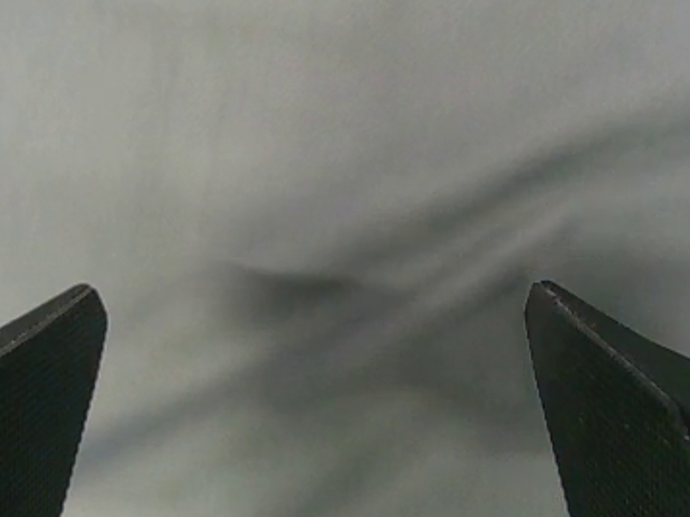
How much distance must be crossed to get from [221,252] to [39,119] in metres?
0.059

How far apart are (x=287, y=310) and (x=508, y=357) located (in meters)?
0.050

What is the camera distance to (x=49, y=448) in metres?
0.124

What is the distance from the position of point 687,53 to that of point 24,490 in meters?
0.136

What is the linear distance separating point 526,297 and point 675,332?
1.16 inches

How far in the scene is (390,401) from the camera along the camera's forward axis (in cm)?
17.2

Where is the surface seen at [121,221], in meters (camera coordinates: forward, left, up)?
(0.185, 0.055, 0.009)

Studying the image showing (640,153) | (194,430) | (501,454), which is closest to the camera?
(640,153)

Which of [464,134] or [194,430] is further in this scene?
[194,430]

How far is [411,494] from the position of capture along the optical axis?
175 mm

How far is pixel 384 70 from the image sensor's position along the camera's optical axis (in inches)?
6.25

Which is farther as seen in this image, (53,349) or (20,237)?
(20,237)

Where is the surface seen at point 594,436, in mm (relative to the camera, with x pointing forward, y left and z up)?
(113, -36, -26)

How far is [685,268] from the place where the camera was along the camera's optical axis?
0.148 meters

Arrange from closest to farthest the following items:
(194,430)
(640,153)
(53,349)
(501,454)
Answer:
(53,349) → (640,153) → (501,454) → (194,430)

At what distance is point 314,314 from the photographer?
0.174m

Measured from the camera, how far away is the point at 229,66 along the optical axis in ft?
0.556

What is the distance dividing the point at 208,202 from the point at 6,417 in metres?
0.079

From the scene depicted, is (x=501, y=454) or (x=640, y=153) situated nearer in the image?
(x=640, y=153)

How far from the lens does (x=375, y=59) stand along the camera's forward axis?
0.159 metres

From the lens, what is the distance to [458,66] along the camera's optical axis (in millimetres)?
154

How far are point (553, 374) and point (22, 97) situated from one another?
14.3 cm

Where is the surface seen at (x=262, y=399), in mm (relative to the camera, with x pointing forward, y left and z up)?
(182, 19, -33)
